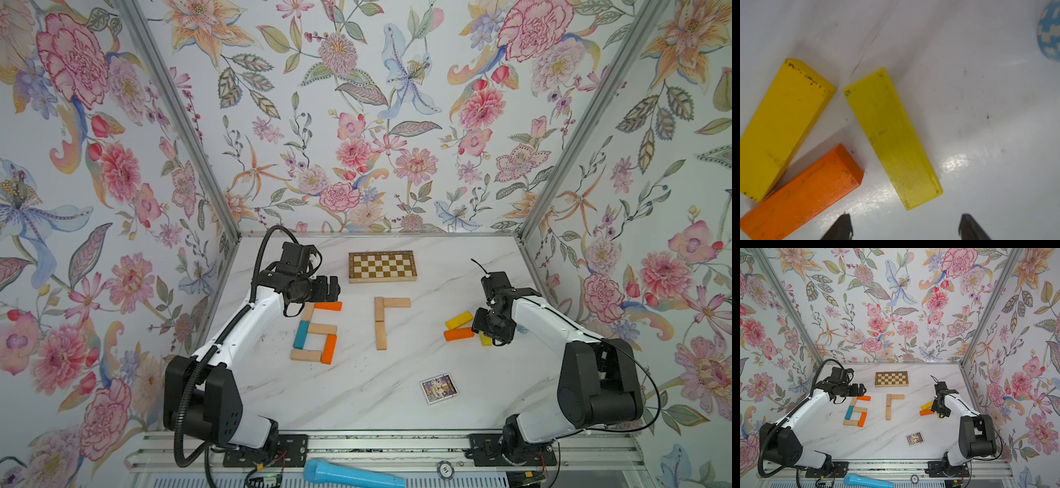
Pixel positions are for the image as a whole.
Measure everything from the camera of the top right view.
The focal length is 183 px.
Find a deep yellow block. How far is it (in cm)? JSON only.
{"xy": [775, 130], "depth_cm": 11.3}
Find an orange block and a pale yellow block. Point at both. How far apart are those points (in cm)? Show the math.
Orange block: at (801, 195), depth: about 12.4 cm
Pale yellow block: at (891, 138), depth: about 11.4 cm
Offset in the image plane: about 7.2 cm
Depth offset = 12.4 - 11.4 = 1.0 cm
Distance = sqrt(offset in the image plane^2 + depth offset^2) = sqrt(7.2^2 + 1.0^2) = 7.3 cm
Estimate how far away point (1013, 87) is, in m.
0.13
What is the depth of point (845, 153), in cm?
12.8
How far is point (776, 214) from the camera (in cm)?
12.6
